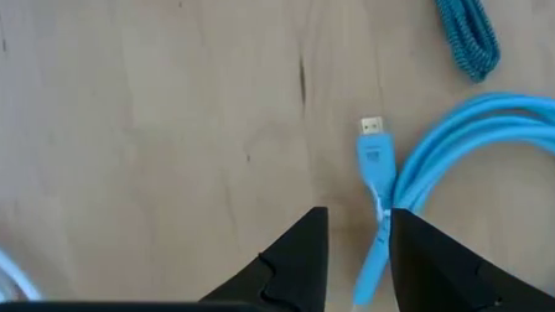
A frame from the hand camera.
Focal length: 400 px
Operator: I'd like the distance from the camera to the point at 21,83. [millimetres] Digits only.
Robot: 243
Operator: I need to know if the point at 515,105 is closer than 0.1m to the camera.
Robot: No
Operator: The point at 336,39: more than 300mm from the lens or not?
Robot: No
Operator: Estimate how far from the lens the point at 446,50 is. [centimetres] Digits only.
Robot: 22.3
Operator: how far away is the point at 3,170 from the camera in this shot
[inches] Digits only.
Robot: 9.6
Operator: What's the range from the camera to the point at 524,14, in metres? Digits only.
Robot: 0.219
